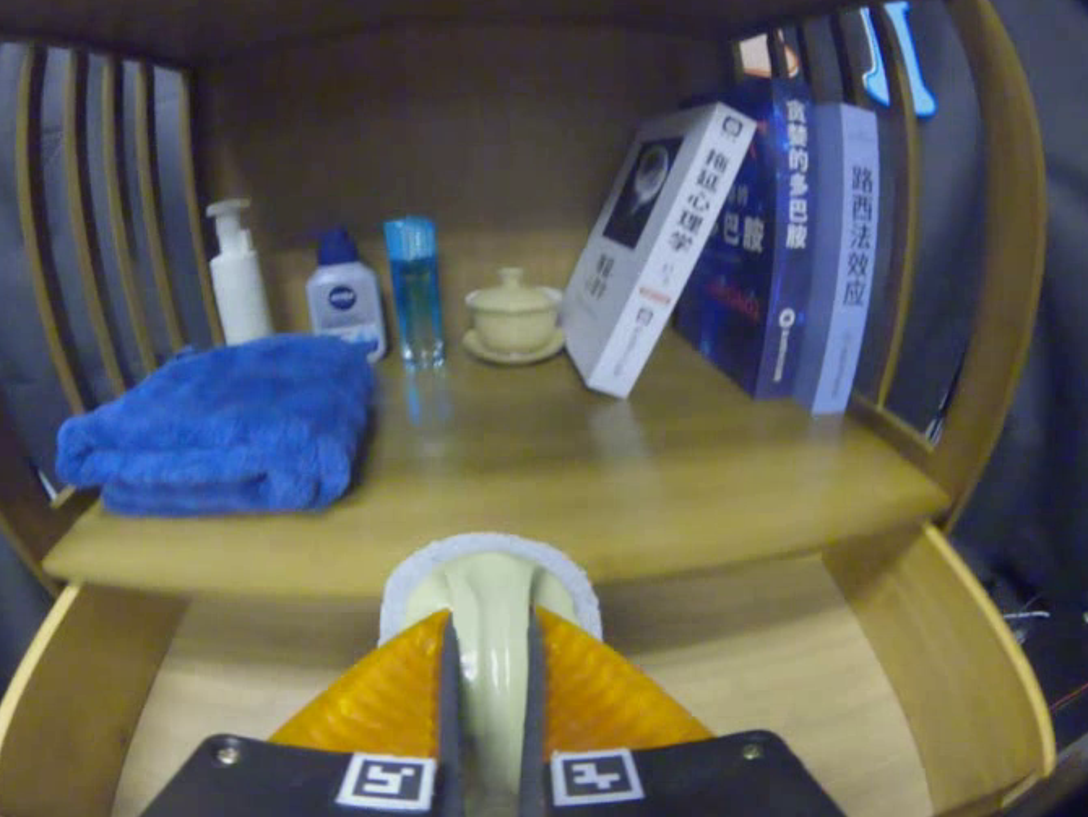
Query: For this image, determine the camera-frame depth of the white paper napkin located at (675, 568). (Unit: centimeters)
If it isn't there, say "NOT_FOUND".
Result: NOT_FOUND
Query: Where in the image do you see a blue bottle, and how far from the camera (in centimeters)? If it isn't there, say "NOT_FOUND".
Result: (413, 270), 39.5 centimeters
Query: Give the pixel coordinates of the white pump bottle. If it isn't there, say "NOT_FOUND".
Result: (237, 276)
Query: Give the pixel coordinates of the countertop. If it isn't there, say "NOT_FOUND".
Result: (614, 489)
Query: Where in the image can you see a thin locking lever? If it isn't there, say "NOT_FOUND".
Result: NOT_FOUND
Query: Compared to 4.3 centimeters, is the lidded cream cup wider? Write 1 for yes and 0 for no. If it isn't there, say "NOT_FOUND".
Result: 1
